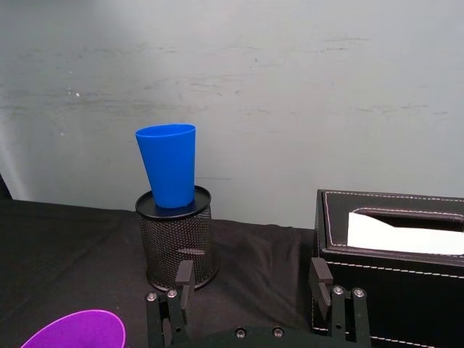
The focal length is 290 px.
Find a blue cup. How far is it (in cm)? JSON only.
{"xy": [167, 145], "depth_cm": 27.2}
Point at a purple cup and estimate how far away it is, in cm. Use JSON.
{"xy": [94, 328], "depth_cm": 19.9}
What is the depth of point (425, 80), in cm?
58.4
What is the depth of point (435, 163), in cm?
63.6
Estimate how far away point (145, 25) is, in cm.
67.4
